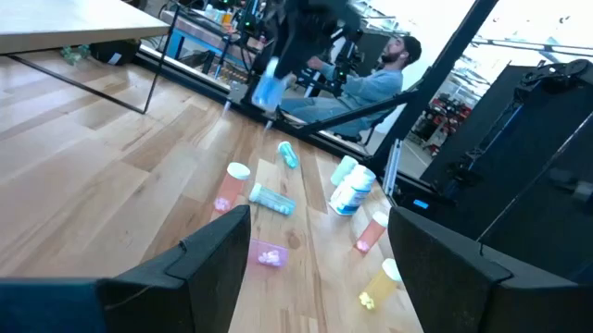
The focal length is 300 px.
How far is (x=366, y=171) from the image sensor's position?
0.50 m

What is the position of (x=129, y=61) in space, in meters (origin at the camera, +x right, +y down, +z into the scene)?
(-0.365, -0.233, 0.641)

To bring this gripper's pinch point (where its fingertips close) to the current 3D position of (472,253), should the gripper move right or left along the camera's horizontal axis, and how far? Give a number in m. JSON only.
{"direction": "right", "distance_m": 0.031}

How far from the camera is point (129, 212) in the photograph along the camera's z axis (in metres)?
0.30

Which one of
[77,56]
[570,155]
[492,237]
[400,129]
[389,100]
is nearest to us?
[77,56]

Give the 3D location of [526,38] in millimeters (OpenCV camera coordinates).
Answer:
(2607, -1500, 3389)

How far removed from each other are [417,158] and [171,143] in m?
3.72

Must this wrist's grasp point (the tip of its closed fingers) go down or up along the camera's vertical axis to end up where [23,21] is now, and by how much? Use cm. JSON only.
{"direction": "up", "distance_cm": 11.8}

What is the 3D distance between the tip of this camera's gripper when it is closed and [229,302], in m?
0.04

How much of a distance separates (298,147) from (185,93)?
28.0cm

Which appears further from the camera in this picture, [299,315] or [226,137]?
[226,137]

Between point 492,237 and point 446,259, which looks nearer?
point 446,259

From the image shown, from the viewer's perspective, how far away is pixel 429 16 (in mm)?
3276

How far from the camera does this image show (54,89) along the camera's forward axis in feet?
1.40

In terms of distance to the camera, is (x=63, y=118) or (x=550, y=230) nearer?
(x=63, y=118)

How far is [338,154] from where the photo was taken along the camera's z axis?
0.79 meters

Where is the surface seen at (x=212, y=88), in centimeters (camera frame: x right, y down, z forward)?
(-20.9, -19.7, 72.7)

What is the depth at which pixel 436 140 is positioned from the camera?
4.06 m

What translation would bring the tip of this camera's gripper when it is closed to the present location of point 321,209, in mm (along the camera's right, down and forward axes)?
(27, 48, 391)

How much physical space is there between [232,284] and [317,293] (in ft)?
0.90

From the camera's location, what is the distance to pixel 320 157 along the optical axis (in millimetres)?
717

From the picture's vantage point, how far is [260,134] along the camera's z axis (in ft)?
2.19

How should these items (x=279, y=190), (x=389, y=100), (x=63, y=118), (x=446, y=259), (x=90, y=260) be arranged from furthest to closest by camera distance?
(x=389, y=100)
(x=279, y=190)
(x=63, y=118)
(x=90, y=260)
(x=446, y=259)

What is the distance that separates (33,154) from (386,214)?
0.56 metres

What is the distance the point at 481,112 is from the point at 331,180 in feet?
8.86

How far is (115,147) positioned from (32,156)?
0.09 m

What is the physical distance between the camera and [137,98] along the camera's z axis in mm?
530
